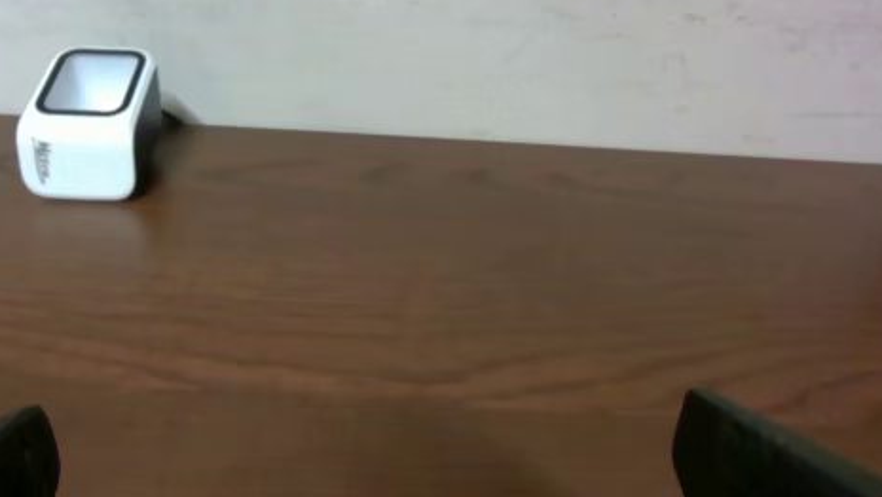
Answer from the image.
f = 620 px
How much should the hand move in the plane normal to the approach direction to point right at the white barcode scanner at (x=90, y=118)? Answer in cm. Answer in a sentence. To center the white barcode scanner at (x=90, y=118) on the tool axis, the gripper moves 19.9 cm to the left and 4.2 cm down.
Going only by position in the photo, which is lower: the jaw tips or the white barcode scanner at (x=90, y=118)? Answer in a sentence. In the photo, the jaw tips appear lower than the white barcode scanner at (x=90, y=118).
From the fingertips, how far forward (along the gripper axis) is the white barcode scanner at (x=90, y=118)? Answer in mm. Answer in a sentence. The forward offset of the white barcode scanner at (x=90, y=118) from the gripper's fingertips along the gripper's axis is 377 mm.
